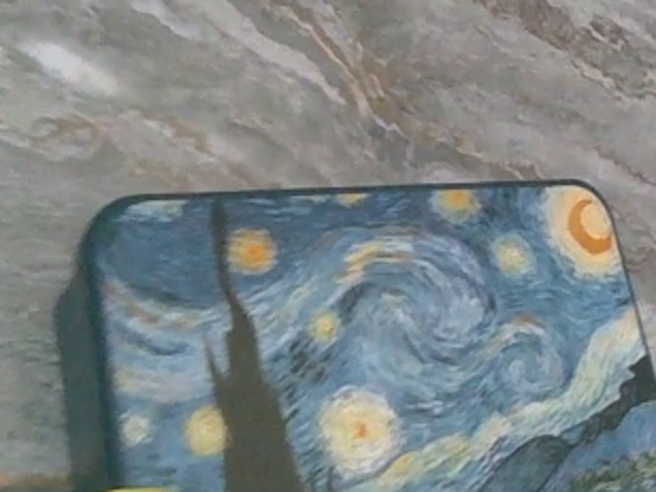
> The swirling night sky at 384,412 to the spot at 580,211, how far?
Around 10.4 centimeters, point to point.
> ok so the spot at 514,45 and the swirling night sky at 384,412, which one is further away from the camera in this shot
My answer is the spot at 514,45.
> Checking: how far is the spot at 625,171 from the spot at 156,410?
Around 28.0 centimeters.
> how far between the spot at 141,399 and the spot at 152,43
Estimated: 15.6 centimeters.
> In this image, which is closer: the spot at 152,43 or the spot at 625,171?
The nearer one is the spot at 152,43.
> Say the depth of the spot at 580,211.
It's about 27.7 centimeters away.
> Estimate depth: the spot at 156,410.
About 20.3 centimeters from the camera.
